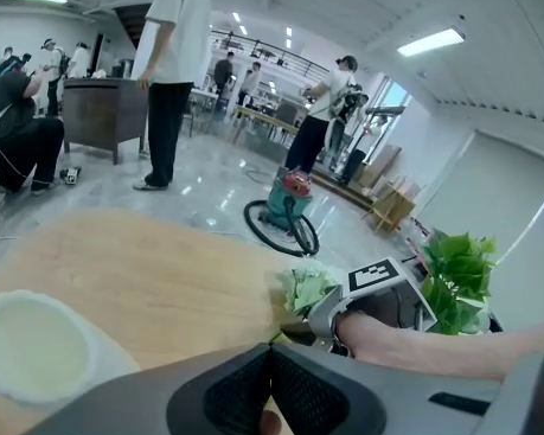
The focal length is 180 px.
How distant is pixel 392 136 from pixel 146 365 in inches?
205.85

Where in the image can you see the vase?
(33,346)

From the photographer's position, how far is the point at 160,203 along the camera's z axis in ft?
3.900

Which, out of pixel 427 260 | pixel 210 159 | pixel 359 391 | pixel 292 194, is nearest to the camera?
pixel 359 391

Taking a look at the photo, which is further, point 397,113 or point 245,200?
point 397,113

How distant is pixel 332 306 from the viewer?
162mm

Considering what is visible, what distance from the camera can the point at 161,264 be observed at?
0.292 meters

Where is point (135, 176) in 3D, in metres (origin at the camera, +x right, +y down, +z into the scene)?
(-1.163, -0.401, 1.347)

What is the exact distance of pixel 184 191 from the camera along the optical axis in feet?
4.691

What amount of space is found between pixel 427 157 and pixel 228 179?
361.6 cm

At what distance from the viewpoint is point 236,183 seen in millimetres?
1949

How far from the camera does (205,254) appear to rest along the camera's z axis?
358 mm

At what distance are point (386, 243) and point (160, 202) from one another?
9.399 feet

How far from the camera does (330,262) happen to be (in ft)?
4.558

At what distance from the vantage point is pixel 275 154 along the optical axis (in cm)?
360.2

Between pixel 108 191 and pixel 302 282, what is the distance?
4.943 feet

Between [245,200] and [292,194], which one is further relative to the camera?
[245,200]

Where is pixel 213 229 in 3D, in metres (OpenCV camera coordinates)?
(-0.390, 0.073, 1.172)
